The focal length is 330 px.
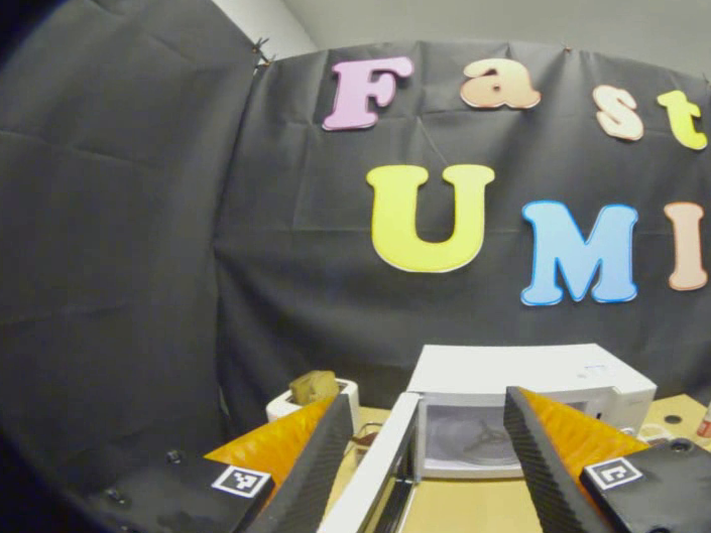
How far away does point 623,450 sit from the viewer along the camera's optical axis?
0.061m

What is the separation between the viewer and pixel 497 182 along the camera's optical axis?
0.809 metres

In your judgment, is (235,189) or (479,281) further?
(235,189)

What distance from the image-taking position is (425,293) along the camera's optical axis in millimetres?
839

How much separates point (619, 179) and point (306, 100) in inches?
42.40

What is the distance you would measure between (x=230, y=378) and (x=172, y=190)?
72.3 centimetres

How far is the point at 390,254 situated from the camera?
2.814 feet

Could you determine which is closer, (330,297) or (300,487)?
(300,487)

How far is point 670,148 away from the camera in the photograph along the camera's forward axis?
616mm

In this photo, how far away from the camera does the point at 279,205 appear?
0.949 meters

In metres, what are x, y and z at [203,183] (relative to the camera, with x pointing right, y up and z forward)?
(-0.483, 0.277, 0.891)

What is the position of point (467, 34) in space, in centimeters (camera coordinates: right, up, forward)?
(76.3, 211.0, 181.9)

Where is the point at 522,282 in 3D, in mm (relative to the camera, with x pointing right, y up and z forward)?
(443, -53, 774)

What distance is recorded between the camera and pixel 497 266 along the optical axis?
2.611ft

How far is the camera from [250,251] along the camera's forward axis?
0.953 m

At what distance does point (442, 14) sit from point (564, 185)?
84.24 inches

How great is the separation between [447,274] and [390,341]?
0.255 metres

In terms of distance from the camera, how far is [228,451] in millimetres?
90

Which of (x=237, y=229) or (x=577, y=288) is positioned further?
(x=237, y=229)

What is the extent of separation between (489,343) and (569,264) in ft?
1.088

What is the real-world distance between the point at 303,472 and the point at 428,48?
4.384 feet
